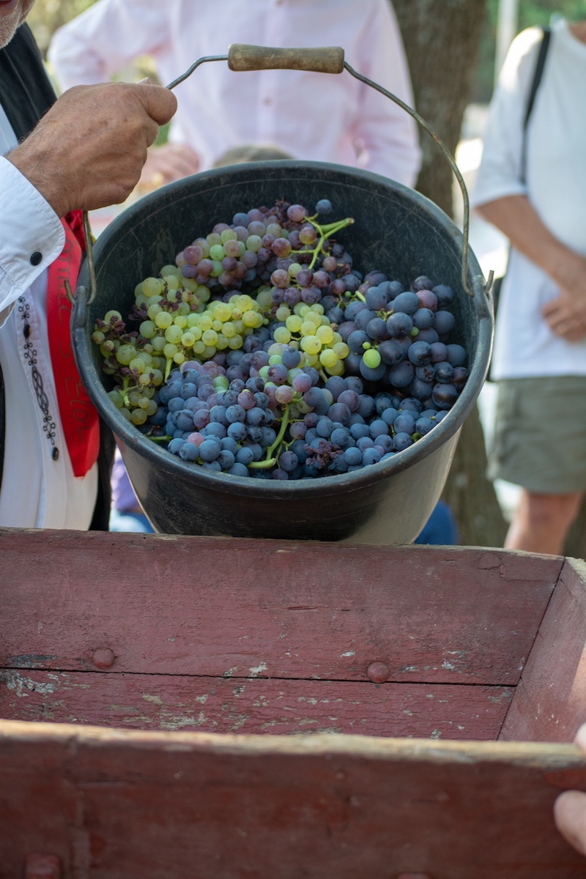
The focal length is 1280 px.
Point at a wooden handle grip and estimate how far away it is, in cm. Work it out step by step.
Position in the image: (286, 58)
Opposite edges: (228, 57), (343, 60)
Size in pixels = sqrt((343 - 228)^2 + (60 - 57)^2) = 115 px
Physical size: about 9.4 cm
Depth = focal length * physical size / size in pixels = 1280 * 9.4 / 115 = 104.6 cm
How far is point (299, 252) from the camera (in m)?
1.09
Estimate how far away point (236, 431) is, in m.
0.96
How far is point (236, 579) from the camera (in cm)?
98.3
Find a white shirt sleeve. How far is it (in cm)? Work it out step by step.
Position in the image: (507, 124)
Opposite edges: (486, 203), (528, 29)
Size in pixels = sqrt((528 - 486)^2 + (203 - 29)^2) = 179 px
Physical size: about 25.7 cm
Depth = focal length * physical size / size in pixels = 1280 * 25.7 / 179 = 183.8 cm
